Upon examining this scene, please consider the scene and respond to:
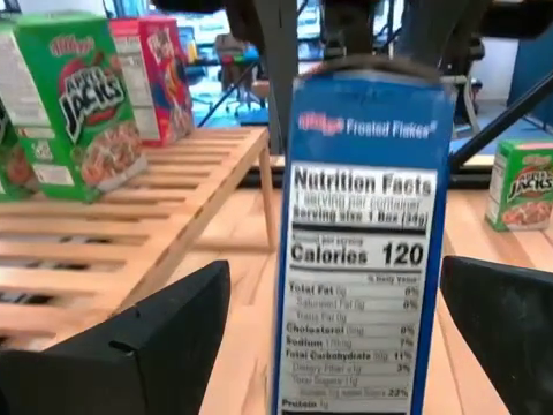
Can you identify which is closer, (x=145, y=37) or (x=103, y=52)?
(x=103, y=52)

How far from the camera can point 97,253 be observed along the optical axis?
0.698 feet

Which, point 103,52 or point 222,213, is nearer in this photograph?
point 103,52

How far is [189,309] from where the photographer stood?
81mm

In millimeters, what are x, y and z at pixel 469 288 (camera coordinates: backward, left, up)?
(-87, -47, -20)

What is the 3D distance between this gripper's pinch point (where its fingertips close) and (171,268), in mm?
135

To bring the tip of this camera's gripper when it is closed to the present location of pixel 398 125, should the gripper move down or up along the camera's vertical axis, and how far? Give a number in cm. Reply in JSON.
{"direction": "up", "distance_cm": 3.8}

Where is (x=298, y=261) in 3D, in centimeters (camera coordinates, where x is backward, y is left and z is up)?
(-8.5, -0.5, -1.2)

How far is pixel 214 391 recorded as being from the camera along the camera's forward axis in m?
0.32

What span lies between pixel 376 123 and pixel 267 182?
0.40 m

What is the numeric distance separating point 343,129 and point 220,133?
36.5 centimetres

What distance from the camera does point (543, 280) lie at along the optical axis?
70 mm

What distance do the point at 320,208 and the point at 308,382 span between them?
43 mm

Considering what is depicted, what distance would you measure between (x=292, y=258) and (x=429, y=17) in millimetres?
87

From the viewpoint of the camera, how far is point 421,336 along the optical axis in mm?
87

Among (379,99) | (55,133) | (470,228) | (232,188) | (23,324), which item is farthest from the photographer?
(470,228)

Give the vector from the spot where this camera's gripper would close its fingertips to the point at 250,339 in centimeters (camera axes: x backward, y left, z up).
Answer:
(-26.4, 4.2, -11.1)

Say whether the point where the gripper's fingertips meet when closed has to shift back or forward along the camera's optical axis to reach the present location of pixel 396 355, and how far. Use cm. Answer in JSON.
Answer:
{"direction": "back", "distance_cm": 2.1}

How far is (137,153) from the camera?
318mm

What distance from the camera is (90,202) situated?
27.7cm

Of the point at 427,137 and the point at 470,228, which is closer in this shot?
the point at 427,137

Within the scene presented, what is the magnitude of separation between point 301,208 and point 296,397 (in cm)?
4.7

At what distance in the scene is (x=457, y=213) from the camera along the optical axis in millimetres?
566

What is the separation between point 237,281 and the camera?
458 mm

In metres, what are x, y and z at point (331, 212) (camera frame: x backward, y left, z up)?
(-0.083, -0.012, -0.001)

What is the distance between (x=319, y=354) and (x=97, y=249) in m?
0.17

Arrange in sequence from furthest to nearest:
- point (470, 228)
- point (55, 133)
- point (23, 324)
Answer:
point (470, 228) → point (55, 133) → point (23, 324)
